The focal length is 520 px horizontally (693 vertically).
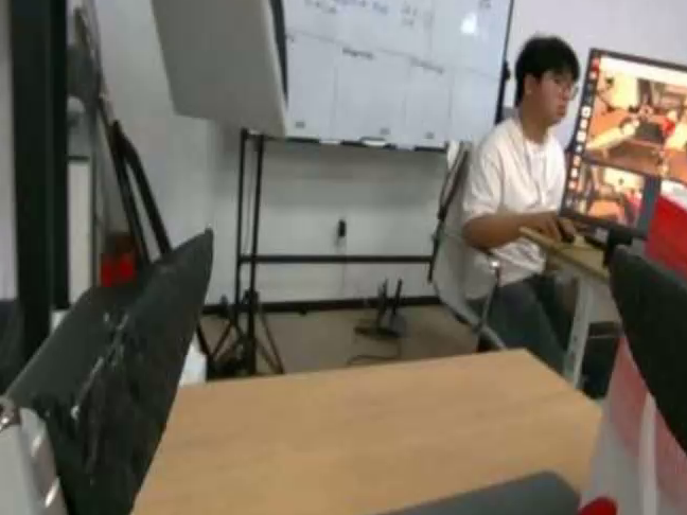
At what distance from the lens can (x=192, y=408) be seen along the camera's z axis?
0.661m

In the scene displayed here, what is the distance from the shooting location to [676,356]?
10.1 cm

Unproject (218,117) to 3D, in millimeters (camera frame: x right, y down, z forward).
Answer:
(-432, -368, 1826)

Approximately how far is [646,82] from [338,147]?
1968 millimetres

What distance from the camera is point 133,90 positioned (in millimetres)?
2700

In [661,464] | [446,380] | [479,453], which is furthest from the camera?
[446,380]

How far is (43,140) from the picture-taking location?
696 mm

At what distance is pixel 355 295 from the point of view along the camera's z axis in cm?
335.4

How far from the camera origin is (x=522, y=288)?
1960 millimetres

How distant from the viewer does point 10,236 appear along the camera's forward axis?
945mm

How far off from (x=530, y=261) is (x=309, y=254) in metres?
1.584

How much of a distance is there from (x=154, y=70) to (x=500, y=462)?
2.548 m

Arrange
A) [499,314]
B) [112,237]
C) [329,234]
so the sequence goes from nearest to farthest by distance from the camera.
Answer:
[499,314] → [112,237] → [329,234]

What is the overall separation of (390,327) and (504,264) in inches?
55.79

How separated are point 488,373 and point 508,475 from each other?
23.9cm

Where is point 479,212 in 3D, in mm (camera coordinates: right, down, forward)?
(543, -134, 2021)

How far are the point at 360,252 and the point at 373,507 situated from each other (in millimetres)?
2823

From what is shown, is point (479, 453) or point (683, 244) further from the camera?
point (479, 453)

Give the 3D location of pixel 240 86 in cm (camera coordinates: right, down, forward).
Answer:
(-33.5, -42.0, 170.4)

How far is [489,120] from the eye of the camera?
129.34 inches

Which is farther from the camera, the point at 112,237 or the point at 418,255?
the point at 418,255

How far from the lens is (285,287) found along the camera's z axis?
318.2cm

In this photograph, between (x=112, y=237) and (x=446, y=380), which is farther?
(x=112, y=237)
